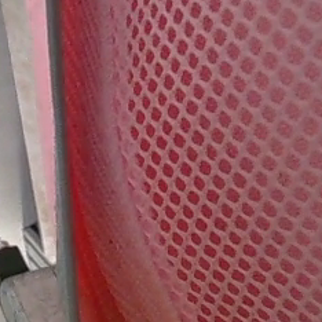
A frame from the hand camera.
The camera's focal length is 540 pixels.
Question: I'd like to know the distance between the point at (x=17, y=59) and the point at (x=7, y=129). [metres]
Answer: ~0.137 metres

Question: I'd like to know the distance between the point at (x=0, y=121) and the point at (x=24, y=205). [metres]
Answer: ~0.125 metres

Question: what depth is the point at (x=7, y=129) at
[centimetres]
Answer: ~63.9 centimetres

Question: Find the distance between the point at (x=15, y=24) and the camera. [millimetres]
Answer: ~499 millimetres

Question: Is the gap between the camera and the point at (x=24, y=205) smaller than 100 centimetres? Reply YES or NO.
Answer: YES

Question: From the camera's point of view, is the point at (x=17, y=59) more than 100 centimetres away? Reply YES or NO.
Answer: NO

